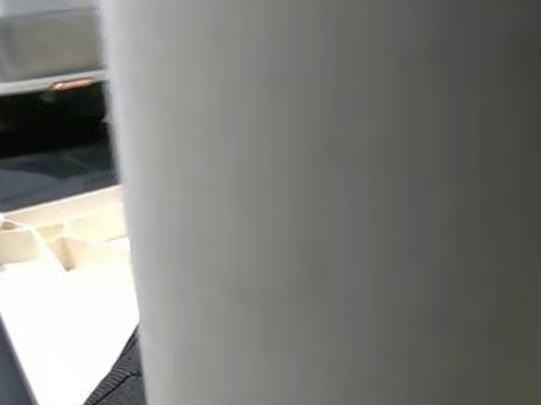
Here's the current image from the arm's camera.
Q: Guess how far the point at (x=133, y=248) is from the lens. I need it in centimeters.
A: About 5.3 centimeters.
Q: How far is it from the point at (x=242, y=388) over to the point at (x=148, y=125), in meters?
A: Approximately 0.026 meters.
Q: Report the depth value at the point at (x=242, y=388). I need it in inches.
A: Close to 2.0 inches.
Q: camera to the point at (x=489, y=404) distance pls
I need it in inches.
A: I'd estimate 1.9 inches.
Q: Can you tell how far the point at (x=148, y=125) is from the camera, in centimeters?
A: Close to 4.5 centimeters.
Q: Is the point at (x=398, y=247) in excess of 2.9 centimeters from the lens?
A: Yes.
